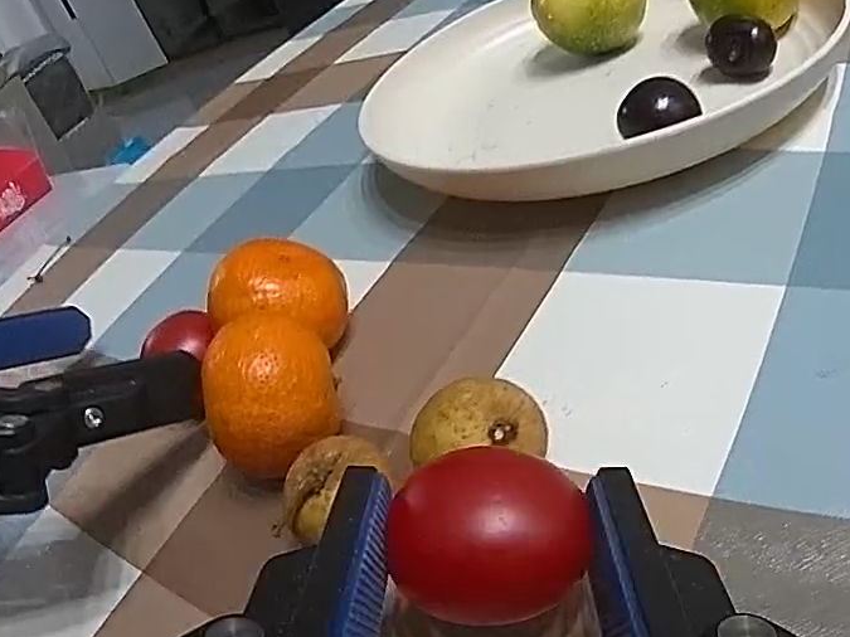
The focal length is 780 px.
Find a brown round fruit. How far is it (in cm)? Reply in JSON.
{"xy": [480, 412], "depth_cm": 15.3}
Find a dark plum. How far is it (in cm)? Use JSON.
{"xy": [661, 100], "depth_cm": 23.1}
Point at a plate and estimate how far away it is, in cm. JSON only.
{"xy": [486, 111], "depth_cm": 32.1}
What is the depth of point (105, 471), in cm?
22.7
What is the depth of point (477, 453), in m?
0.117
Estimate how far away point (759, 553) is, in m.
0.133
